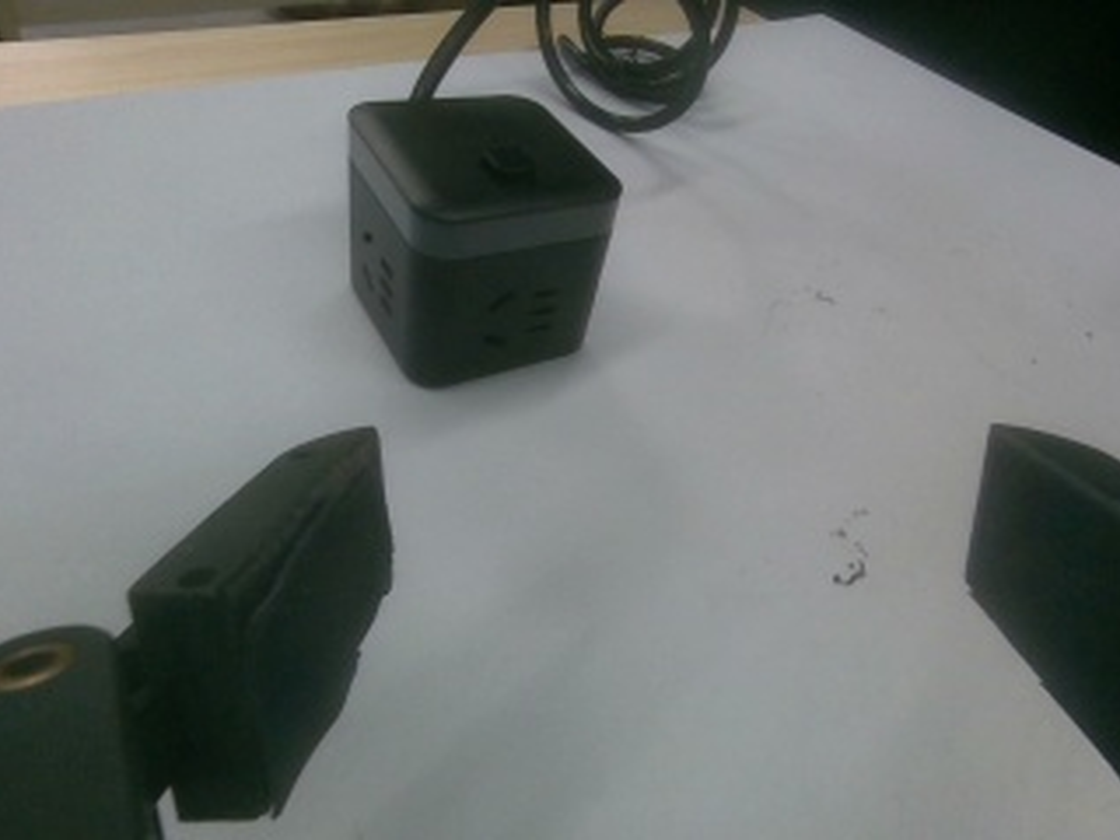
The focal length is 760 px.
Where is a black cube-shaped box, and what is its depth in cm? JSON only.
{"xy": [484, 197], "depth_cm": 18.5}
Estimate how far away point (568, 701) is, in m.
0.162
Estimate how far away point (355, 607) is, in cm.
8.2
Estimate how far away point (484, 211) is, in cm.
18.3
